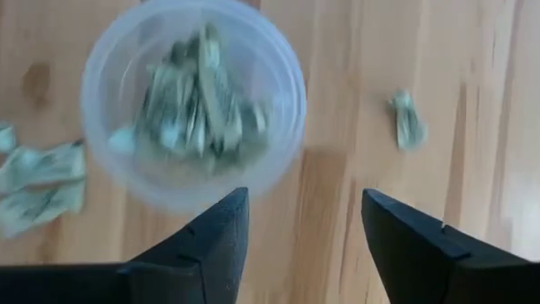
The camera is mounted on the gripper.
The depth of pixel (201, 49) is 16.3cm.
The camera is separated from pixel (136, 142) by 15.4cm.
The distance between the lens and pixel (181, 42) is 16.3cm.
